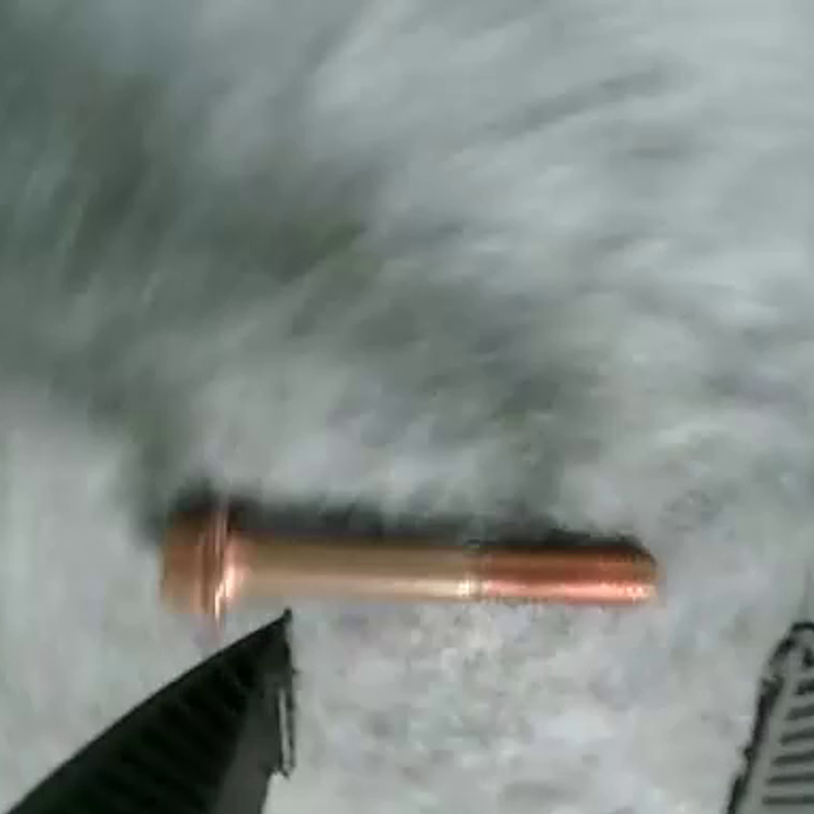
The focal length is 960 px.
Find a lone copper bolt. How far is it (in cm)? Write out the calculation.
Pixel: (399, 570)
Opposite edges: (165, 562), (653, 562)
Apparent size = 653 - 165 = 488 px
Physical size ≈ 7.7 cm
Distance from the camera = focal length × physical size / apparent size = 960 × 7.7 / 488 = 15.1 cm
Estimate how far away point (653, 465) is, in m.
0.150
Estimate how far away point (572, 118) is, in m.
0.133
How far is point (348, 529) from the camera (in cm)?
15.6
